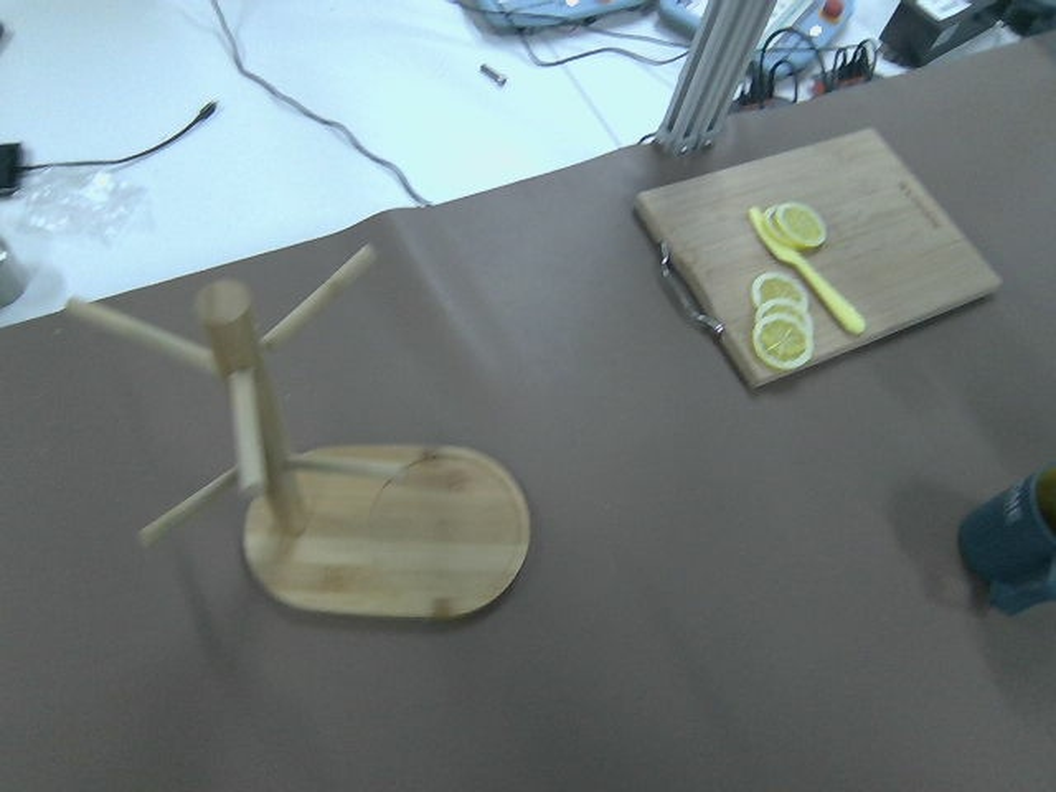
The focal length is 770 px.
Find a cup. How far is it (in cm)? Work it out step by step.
Pixel: (1010, 535)
Endpoints: (1007, 490), (1007, 612)
Span in pixels = 612 - 490 = 122 px
Physical span ~ 10.5 cm
Depth = focal length * physical span / span in pixels = 770 * 10.5 / 122 = 66.3 cm
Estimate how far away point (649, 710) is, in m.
0.571
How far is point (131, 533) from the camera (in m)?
0.579
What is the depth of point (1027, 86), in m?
1.021
